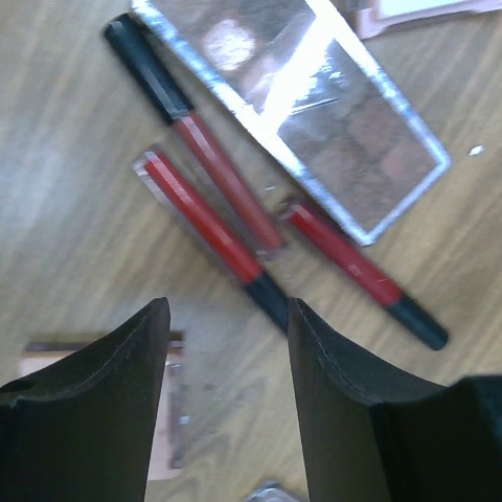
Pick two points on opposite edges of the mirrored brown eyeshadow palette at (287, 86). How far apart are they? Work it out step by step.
Actual size ≈ 5.2 cm
Endpoints: (245, 128), (349, 28)
Size in the image = √((349 - 245)² + (128 - 28)²) = 144 px
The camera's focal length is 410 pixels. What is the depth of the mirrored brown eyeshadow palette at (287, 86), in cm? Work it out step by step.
Distance = focal length × actual size / size in the image = 410 × 5.2 / 144 = 14.8 cm
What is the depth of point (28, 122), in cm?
15.1
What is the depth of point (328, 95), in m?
0.157
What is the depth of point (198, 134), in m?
0.153
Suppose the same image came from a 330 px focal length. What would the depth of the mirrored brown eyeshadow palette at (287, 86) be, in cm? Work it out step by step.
Distance = focal length × actual size / size in the image = 330 × 5.2 / 144 = 11.9 cm
